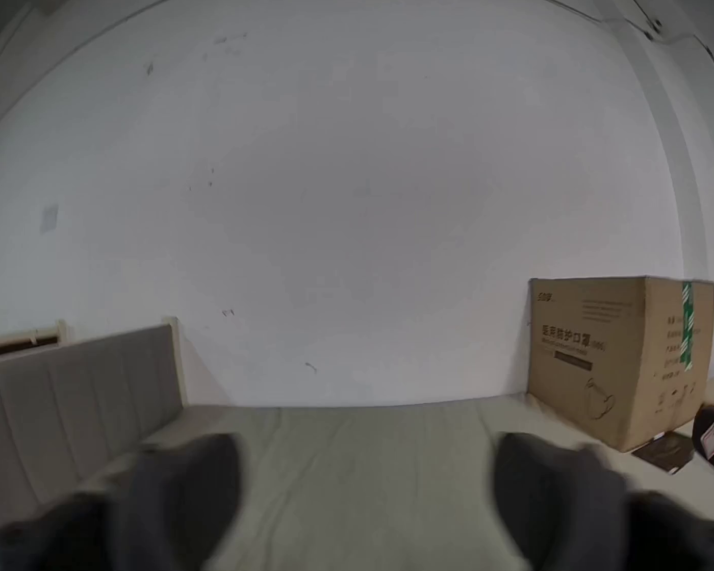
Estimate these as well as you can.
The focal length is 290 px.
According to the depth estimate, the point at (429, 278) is 1085 mm from the camera.
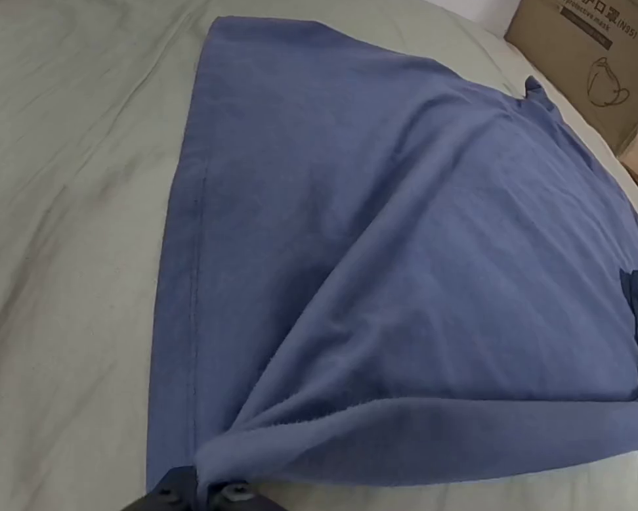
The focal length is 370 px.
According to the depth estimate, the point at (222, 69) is 296 mm from the camera.
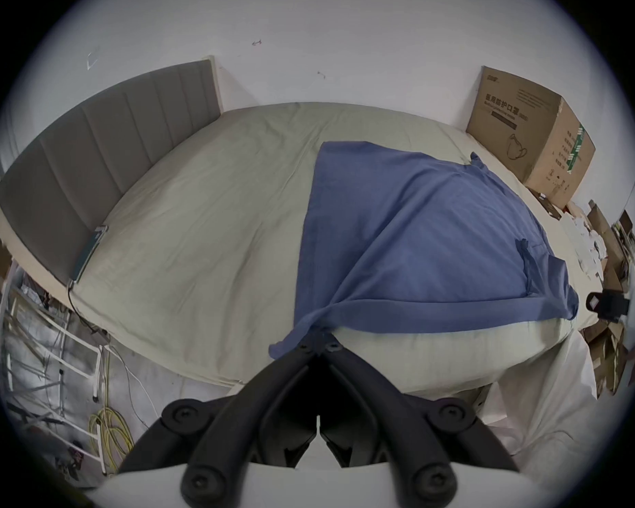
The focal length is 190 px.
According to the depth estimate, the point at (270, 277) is 224 mm from the camera.
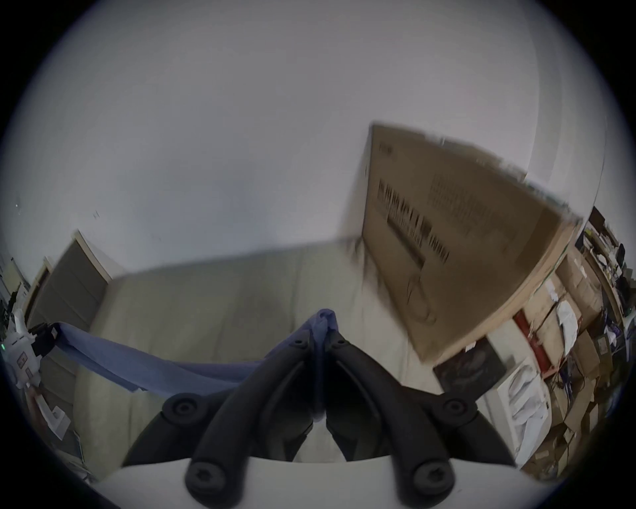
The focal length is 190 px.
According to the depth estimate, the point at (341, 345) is 85 mm from the camera.
